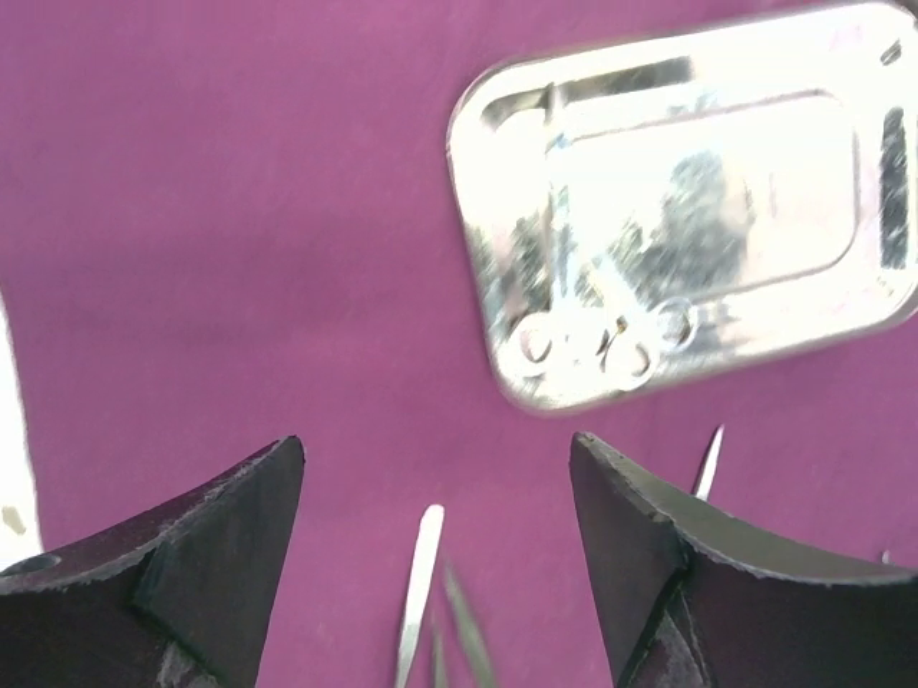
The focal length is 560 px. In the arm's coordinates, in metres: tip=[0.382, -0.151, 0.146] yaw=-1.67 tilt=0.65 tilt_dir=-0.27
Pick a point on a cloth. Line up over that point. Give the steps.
Cloth: pixel (234, 261)
Where the gripper would land: (414, 345)
Offset right in the image ≈ -0.080 m
Offset up in the image ≈ 0.040 m
Image right, in the arm's axes = (cos(yaw), sin(yaw)) = (cos(-1.67), sin(-1.67)) = (-0.099, -0.995)
Image up, in the arm's axes = (-sin(yaw), cos(yaw)) = (0.995, -0.099)
Move = offset right × image right + offset up × image up = -0.080 × (-0.099, -0.995) + 0.040 × (0.995, -0.099) = (0.048, 0.076) m
New position = tip + move = (0.382, -0.151) + (0.048, 0.076) = (0.430, -0.075) m
Length of the move = √(0.048² + 0.076²) = 0.090 m
Lined up to begin with (within 0.02 m)? 0.090 ≥ 0.02, so no
